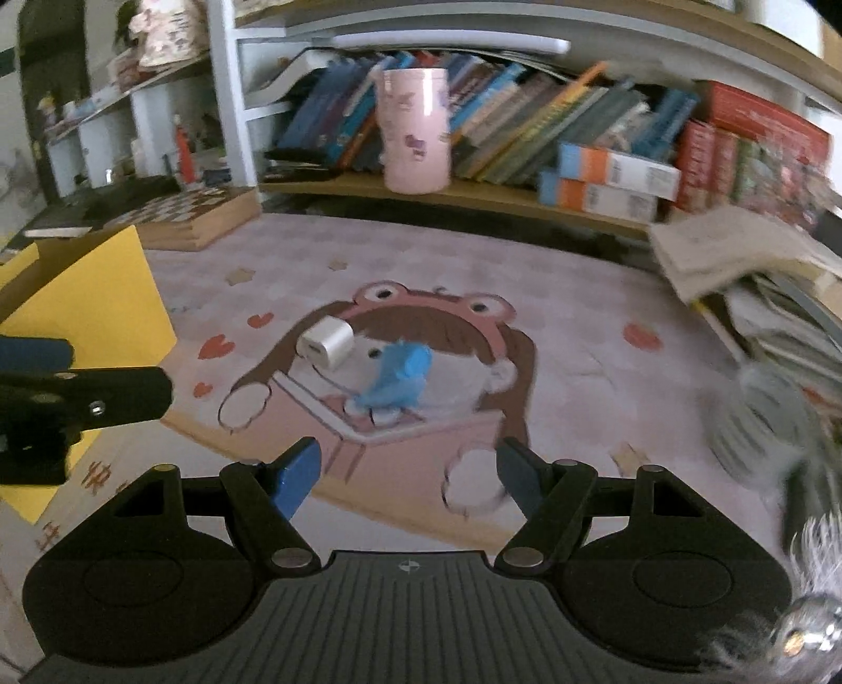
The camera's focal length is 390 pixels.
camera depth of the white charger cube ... 27.0 cm.
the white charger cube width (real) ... 3.4 cm.
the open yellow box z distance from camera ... 22.9 cm.
